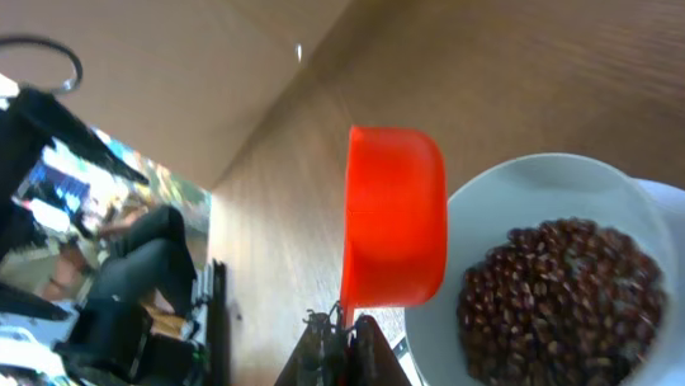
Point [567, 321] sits 18.4 cm from the camera.
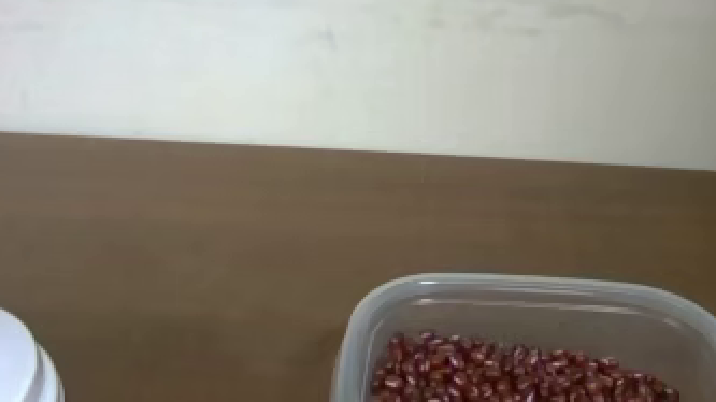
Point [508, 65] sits 58.4 cm from the camera.
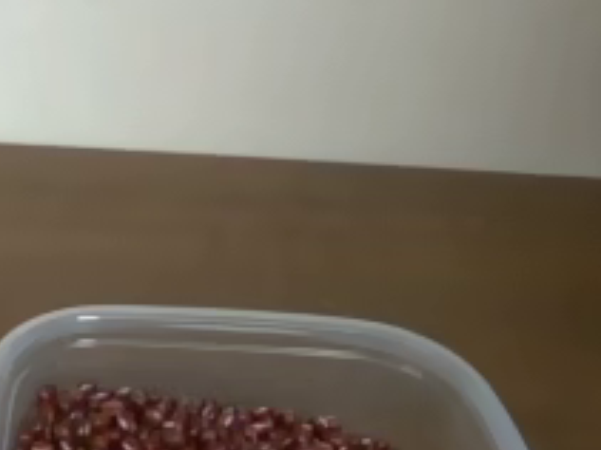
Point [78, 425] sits 28.5 cm from the camera.
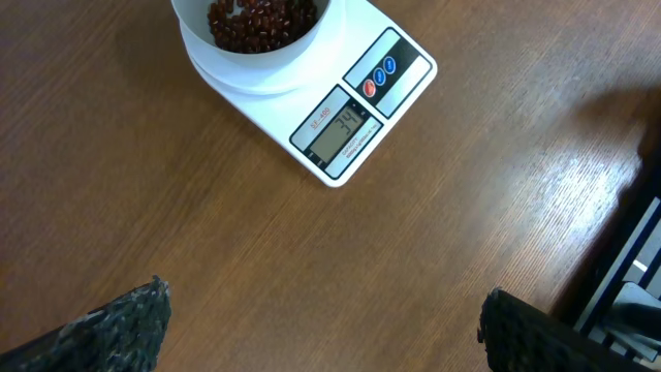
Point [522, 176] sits 31.4 cm from the camera.
